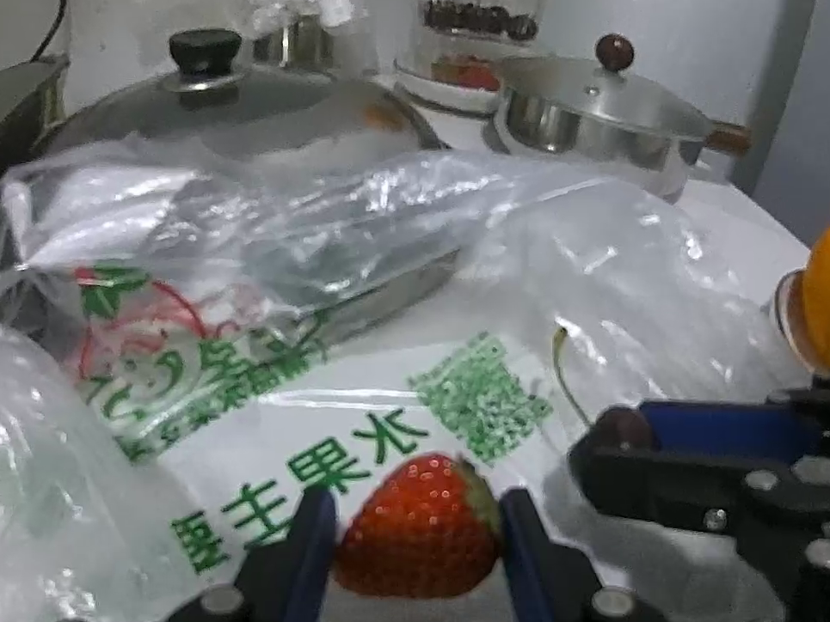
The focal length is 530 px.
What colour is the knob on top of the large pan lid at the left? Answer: Black
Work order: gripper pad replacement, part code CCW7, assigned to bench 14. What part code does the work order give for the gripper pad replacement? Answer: CCW7
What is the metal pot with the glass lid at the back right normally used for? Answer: Cooking food
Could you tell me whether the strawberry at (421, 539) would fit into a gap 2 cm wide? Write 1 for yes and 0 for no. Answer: 0
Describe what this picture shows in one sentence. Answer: A gripper holds a strawberry over a clear plastic bag with green printing, with lidded metal pots and another gripper on a white surface behind it.
